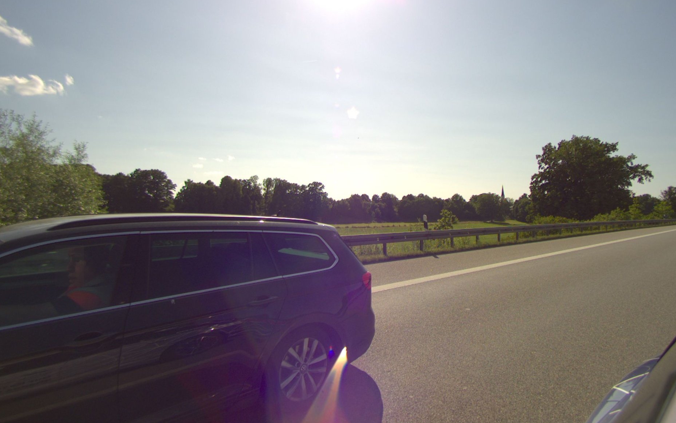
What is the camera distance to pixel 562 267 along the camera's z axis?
31.0 ft

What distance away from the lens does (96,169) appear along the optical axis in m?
11.8

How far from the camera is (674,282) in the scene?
7.60 metres

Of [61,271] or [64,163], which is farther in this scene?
[64,163]

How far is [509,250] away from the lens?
1308 centimetres

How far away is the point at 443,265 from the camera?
9435 millimetres

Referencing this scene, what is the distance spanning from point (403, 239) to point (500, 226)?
6673 millimetres

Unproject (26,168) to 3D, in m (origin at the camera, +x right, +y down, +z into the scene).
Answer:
(-8.35, -1.12, 9.60)

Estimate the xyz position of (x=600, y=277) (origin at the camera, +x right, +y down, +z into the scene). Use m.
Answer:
(5.77, 1.39, 8.05)

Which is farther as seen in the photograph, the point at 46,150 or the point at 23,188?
the point at 46,150

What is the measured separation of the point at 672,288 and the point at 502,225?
948 cm

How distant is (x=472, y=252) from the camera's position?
1234 centimetres

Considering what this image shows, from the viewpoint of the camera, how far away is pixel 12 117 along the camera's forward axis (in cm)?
1186

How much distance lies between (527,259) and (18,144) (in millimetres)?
14615

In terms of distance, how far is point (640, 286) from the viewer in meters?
7.25

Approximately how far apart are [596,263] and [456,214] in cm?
1827

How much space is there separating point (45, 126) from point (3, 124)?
1.36m

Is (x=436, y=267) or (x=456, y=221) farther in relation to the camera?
(x=456, y=221)

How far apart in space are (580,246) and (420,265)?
921 centimetres

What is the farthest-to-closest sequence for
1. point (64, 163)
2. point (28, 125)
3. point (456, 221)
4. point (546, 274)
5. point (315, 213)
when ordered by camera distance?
point (456, 221)
point (28, 125)
point (64, 163)
point (546, 274)
point (315, 213)

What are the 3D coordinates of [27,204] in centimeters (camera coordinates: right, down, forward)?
(-784, -17, 907)

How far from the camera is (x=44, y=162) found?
37.0ft

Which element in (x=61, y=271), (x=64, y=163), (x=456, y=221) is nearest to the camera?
(x=61, y=271)
